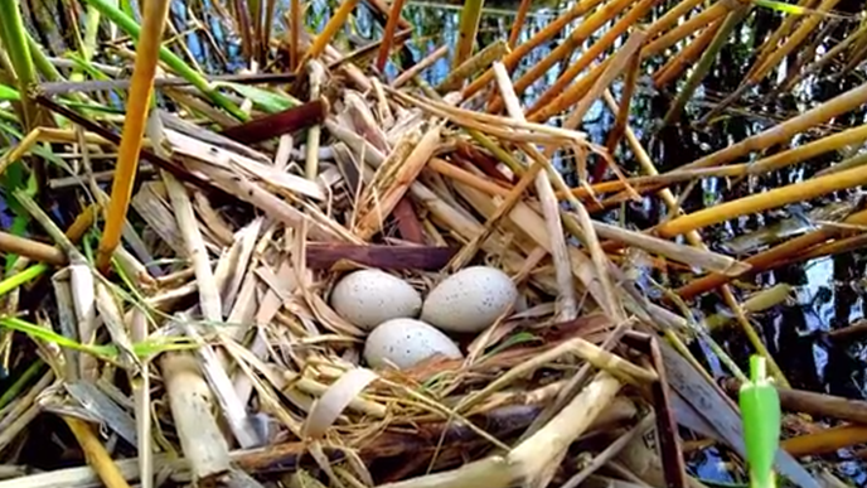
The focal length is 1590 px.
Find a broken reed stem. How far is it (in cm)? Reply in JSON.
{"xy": [701, 245], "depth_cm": 93.2}
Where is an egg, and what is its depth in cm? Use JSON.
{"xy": [407, 343], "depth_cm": 81.4}
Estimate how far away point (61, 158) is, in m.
0.900
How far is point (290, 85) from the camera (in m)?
1.046
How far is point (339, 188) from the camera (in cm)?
93.9
